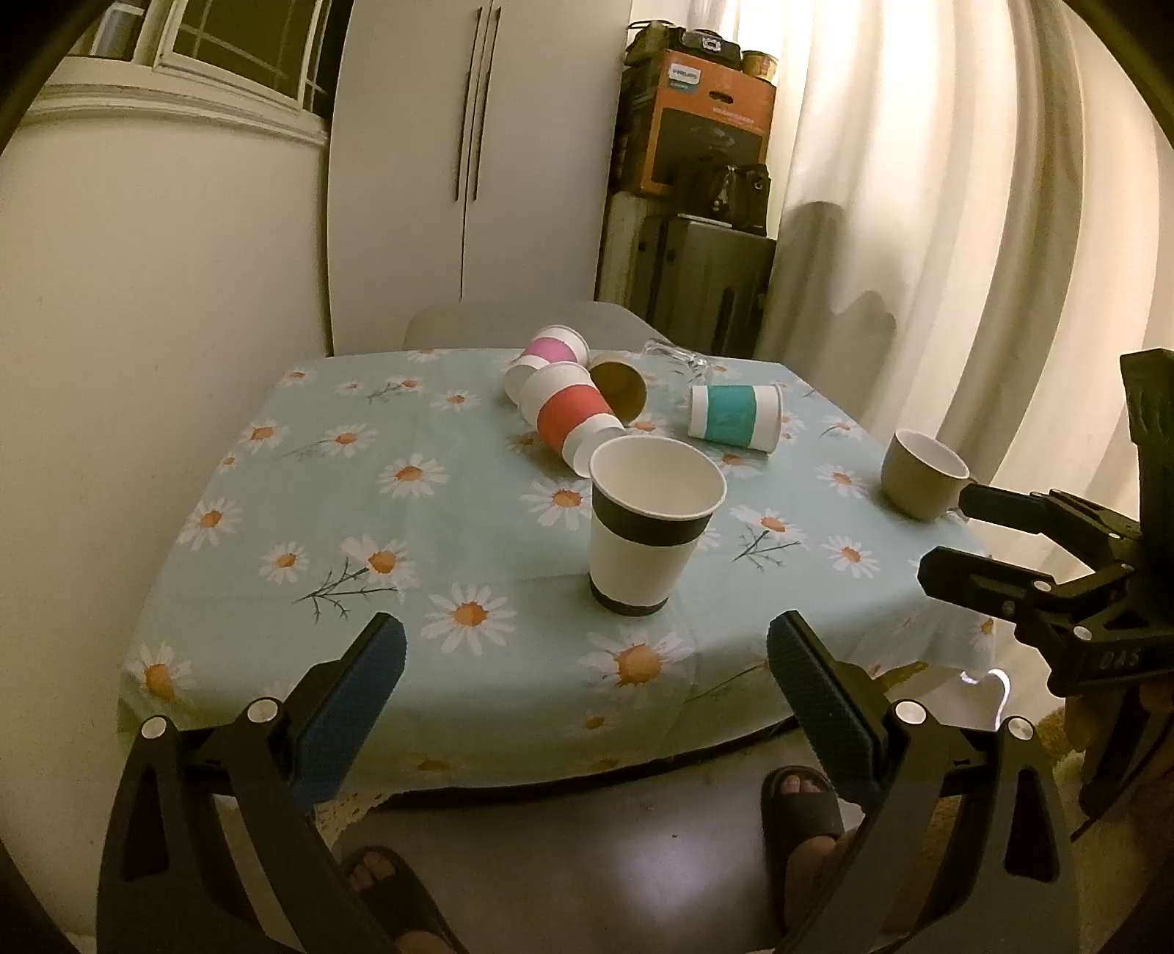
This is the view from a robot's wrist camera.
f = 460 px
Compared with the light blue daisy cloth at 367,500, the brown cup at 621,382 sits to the right in the photo.
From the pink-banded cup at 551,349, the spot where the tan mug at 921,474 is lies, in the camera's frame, 0.369 m right, 0.133 m down and 0.102 m back.
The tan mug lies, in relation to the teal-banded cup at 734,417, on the right side of it in the image.
